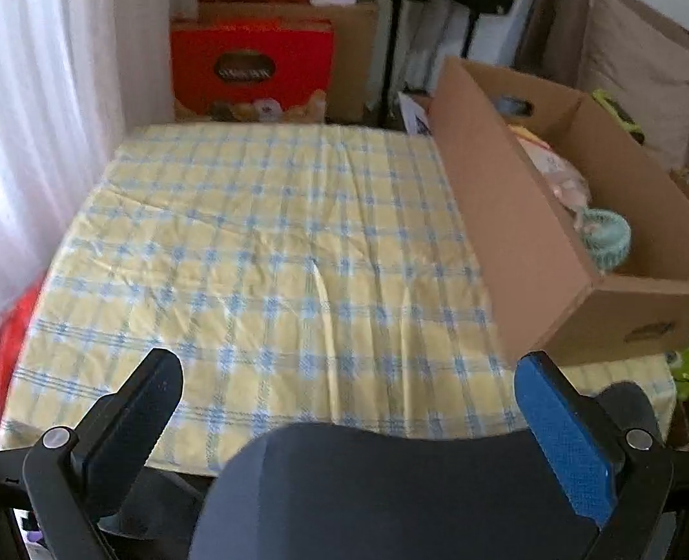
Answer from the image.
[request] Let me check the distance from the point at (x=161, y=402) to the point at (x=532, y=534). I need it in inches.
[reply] approx. 8.2 in
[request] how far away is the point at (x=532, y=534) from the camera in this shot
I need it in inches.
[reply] approx. 6.9 in
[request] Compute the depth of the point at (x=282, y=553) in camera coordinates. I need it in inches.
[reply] approx. 6.5 in
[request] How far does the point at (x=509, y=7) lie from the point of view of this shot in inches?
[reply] approx. 32.3 in
